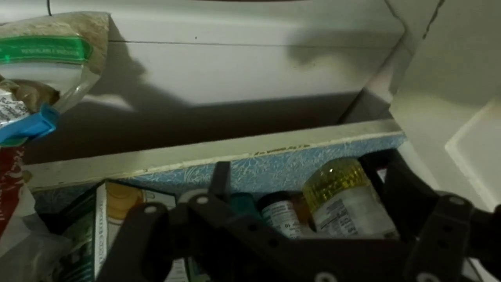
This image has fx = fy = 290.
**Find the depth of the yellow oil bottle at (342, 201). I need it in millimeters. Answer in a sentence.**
The distance from the camera to the yellow oil bottle at (342, 201) is 336 millimetres.

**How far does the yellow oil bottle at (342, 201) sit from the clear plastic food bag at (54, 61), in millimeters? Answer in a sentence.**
As the crow flies, the clear plastic food bag at (54, 61) to the yellow oil bottle at (342, 201) is 306 millimetres.

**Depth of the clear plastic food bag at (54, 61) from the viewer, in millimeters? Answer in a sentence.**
The clear plastic food bag at (54, 61) is at a depth of 200 millimetres.

